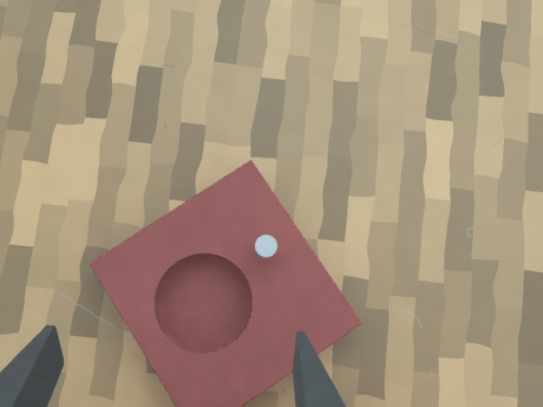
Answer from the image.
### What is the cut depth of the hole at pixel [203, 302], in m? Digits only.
0.008

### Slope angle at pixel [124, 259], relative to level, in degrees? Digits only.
0

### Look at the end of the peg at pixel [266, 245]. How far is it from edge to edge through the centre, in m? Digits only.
0.008

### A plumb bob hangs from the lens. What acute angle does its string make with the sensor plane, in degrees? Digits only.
80

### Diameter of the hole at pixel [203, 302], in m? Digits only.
0.036

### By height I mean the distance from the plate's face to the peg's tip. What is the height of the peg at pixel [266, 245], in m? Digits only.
0.011

